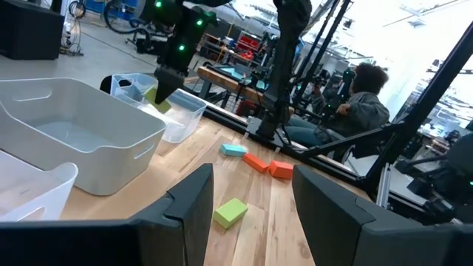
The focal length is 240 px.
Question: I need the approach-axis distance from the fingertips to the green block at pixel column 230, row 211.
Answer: Around 20.2 cm

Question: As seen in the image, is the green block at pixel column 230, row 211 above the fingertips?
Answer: No

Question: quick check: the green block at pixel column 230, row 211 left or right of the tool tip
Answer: Left

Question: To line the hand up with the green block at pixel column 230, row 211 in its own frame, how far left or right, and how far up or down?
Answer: Left: 2.2 cm and down: 17.5 cm

